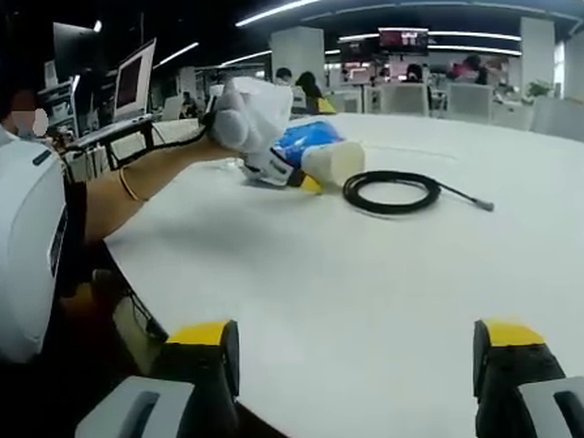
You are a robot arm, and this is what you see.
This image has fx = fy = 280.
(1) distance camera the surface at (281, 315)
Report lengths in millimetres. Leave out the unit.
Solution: 204
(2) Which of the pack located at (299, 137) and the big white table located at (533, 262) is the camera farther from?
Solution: pack
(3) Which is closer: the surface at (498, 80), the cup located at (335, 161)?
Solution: cup located at (335, 161)
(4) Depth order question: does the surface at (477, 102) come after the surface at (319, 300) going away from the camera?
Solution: yes
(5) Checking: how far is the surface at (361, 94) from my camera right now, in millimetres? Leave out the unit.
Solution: 3732
